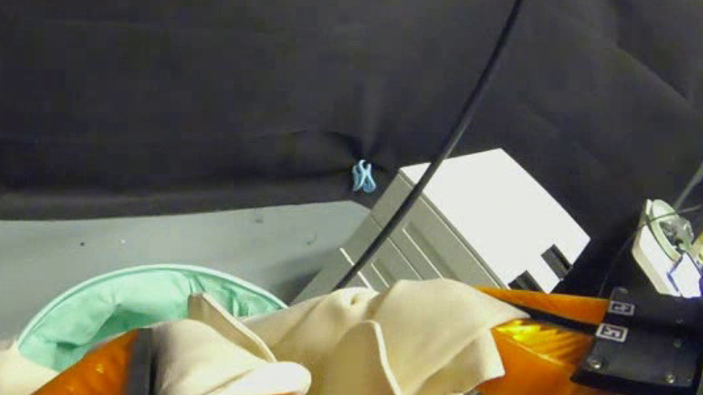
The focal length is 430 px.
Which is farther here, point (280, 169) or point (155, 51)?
point (280, 169)

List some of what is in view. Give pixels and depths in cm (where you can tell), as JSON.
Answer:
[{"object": "cream garment", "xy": [381, 347]}, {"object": "mint-green laundry hamper", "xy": [118, 301]}, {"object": "black cable", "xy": [496, 54]}, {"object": "grey floor", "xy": [66, 248], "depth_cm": 88.3}]

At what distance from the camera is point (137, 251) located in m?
1.003

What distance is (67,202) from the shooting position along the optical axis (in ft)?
2.958

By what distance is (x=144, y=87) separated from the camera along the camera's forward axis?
2.532ft

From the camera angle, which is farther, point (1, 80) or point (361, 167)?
point (361, 167)

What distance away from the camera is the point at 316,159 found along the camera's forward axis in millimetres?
1315

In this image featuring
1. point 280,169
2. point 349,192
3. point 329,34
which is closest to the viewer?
point 329,34

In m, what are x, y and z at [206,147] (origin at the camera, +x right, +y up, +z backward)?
(-0.367, 0.144, -1.014)

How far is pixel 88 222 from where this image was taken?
0.972 m

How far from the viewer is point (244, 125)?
1.023 metres

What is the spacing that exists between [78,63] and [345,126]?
2.621ft

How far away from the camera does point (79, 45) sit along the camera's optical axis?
610 millimetres

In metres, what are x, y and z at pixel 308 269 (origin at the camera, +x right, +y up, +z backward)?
(-0.122, -0.252, -1.291)

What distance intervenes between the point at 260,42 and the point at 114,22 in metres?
0.328

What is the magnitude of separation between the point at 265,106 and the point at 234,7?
32.4 centimetres

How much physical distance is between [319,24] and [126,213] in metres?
0.760

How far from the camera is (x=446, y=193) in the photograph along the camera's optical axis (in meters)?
0.817
